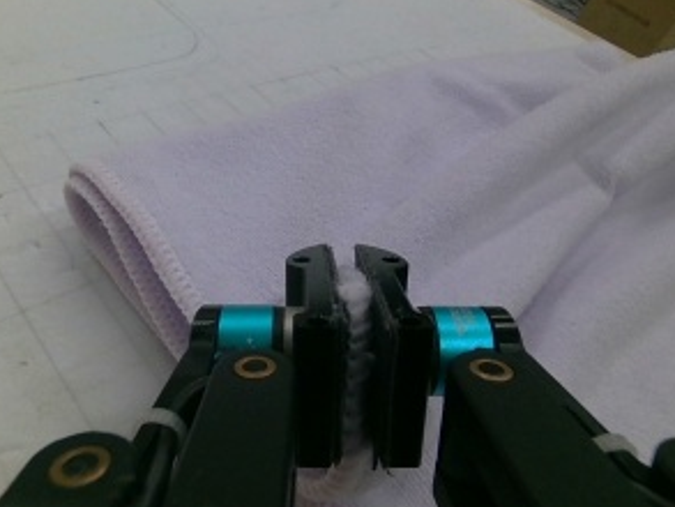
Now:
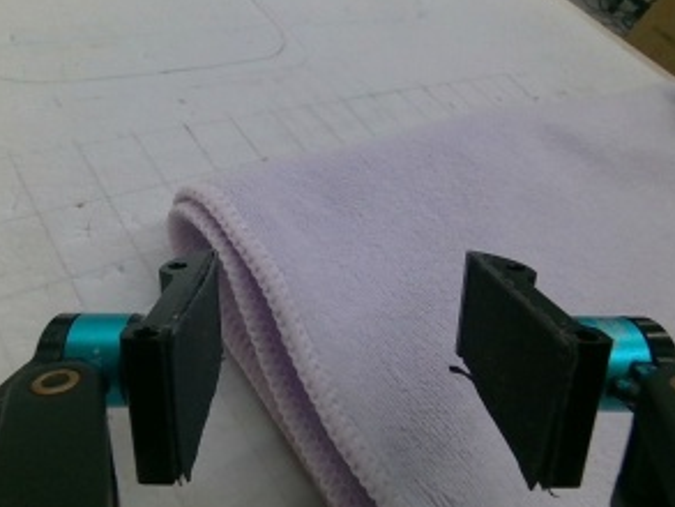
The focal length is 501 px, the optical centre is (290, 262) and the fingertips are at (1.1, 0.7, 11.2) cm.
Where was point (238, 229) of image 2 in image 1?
[117, 192]
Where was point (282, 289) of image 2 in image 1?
[157, 236]
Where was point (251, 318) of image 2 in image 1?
[131, 264]
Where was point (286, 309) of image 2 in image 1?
[160, 252]
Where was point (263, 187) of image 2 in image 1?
[145, 157]
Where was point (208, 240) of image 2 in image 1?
[90, 205]
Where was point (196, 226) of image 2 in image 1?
[81, 195]
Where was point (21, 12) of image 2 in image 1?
out of view
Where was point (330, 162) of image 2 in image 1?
[217, 133]
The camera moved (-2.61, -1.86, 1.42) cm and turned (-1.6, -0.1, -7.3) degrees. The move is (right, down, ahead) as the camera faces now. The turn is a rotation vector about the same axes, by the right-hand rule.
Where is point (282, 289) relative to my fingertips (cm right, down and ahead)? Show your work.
Same point in image 1: (157, 236)
Lens distortion: small
With the camera's turn undone = (157, 236) rotated by (1.6, 0.1, 7.3) degrees = (163, 205)
Parallax in x = 163 - 282 = -119 px
Pixels from centre = 163 - 290 = -127 px
Depth = (focal length · move right - pixels from centre · move ahead) / parallax = (501 · (-2.61) - (-127) · 1.42) / (-119) = (-1307.61 - (-180.34)) / (-119) = -1127.27 / (-119) = 9.5 cm
Right of the camera = (x - centre x) · depth / focal length = (282 - 290) · 9.5 / 501 = -0.2 cm
Down from the camera = (y - centre y) · depth / focal length = (289 - 262) · 9.5 / 501 = 0.5 cm
Offset = (right, down, depth) - fingertips = (-0.2, 0.5, 9.5) - (1.1, 0.7, 11.2) = (-1.3, -0.2, -1.7) cm
Would closing now pinch that exact spot? yes
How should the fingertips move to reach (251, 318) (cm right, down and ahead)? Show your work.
Same point in image 1: (131, 264)
Lens distortion: small
With the camera's turn undone = (131, 264) rotated by (1.6, 0.1, 7.3) degrees = (134, 230)
Parallax in x = 134 - 251 = -117 px
Pixels from centre = 134 - 290 = -156 px
Depth = (focal length · move right - pixels from centre · move ahead) / parallax = (501 · (-2.61) - (-156) · 1.42) / (-117) = (-1307.61 - (-221.52)) / (-117) = -1086.09 / (-117) = 9.3 cm
Right of the camera = (x - centre x) · depth / focal length = (251 - 290) · 9.3 / 501 = -0.7 cm
Down from the camera = (y - centre y) · depth / focal length = (318 - 262) · 9.3 / 501 = 1.0 cm
Offset = (right, down, depth) - fingertips = (-0.7, 1.0, 9.3) - (1.1, 0.7, 11.2) = (-1.8, 0.3, -1.9) cm
Would closing now pinch that exact spot? yes
